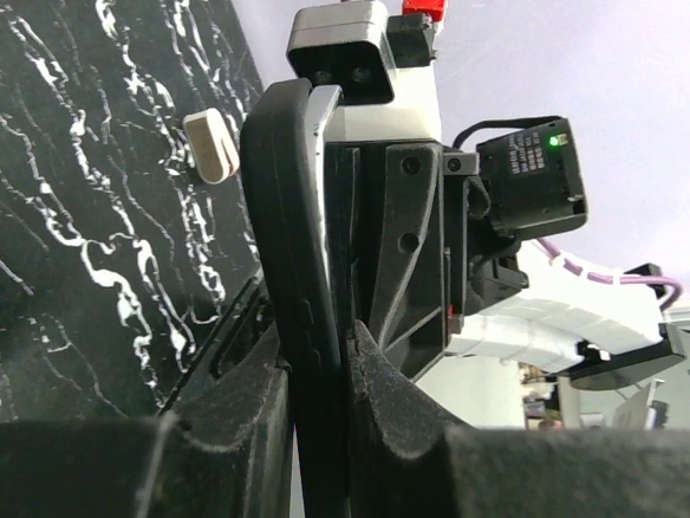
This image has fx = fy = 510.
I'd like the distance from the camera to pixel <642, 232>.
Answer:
The camera is 68.7 centimetres from pixel <642, 232>.
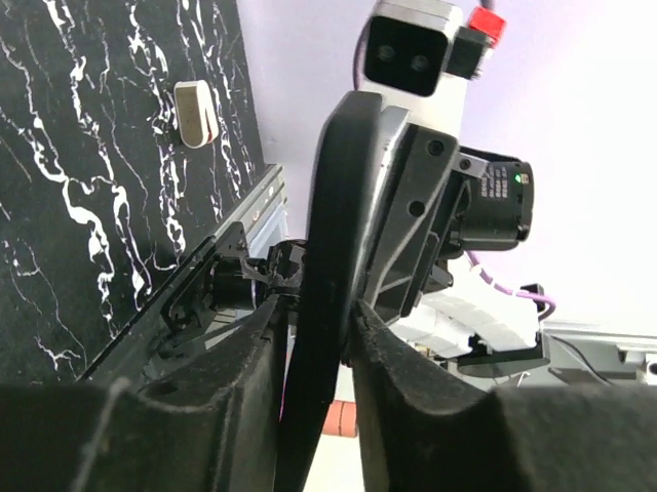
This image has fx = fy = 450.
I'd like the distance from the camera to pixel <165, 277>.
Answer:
The camera is 43.7 centimetres from pixel <165, 277>.
